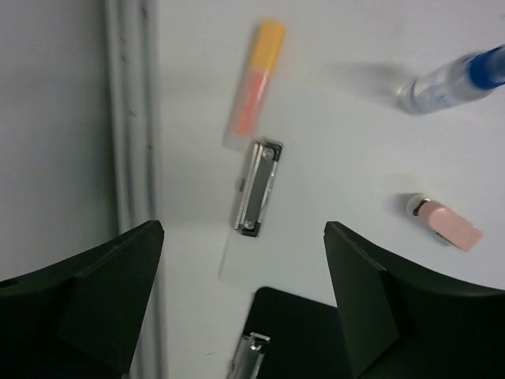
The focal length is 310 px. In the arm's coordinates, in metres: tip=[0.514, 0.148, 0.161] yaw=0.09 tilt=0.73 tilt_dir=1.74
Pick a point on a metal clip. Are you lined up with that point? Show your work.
Metal clip: at (256, 189)
Where the gripper would land if it went straight down: (259, 185)
Gap right in the picture ≈ -0.003 m
Gap up in the picture ≈ -0.003 m
Picture right, in the arm's axes = (cos(yaw), sin(yaw)) = (cos(0.09), sin(0.09)) = (0.996, 0.090)
Picture up, in the arm's axes = (-sin(yaw), cos(yaw)) = (-0.090, 0.996)
Move = gap right · picture right + gap up · picture up = -0.003 · (0.996, 0.090) + (-0.003) · (-0.090, 0.996) = (-0.003, -0.003) m
New position = tip + move = (0.514, 0.148) + (-0.003, -0.003) = (0.511, 0.145) m
Length of the move = √((-0.003)² + (-0.003)²) = 0.004 m
Lined up (within 0.02 m)? 0.004 < 0.02, so yes
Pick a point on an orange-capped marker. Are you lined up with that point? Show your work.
Orange-capped marker: at (254, 87)
Where the gripper would land if it went straight down: (259, 185)
Gap right in the picture ≈ -0.005 m
Gap up in the picture ≈ 0.091 m
Picture right, in the arm's axes = (cos(yaw), sin(yaw)) = (cos(0.09), sin(0.09)) = (0.996, 0.090)
Picture up, in the arm's axes = (-sin(yaw), cos(yaw)) = (-0.090, 0.996)
Move = gap right · picture right + gap up · picture up = -0.005 · (0.996, 0.090) + 0.091 · (-0.090, 0.996) = (-0.013, 0.090) m
New position = tip + move = (0.514, 0.148) + (-0.013, 0.090) = (0.501, 0.238) m
Length of the move = √((-0.013)² + 0.090²) = 0.091 m
Lined up (within 0.02 m)? 0.091 ≥ 0.02, so no
